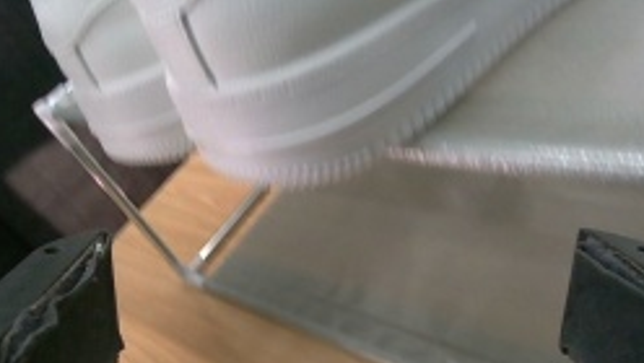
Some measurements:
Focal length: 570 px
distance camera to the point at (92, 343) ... 8.3cm.
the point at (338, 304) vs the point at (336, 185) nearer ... The point at (338, 304).
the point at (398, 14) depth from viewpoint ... 17.4cm.
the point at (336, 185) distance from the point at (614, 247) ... 42.3cm.
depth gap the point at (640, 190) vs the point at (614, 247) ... 28.1cm.
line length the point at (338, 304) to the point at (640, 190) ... 21.1cm.
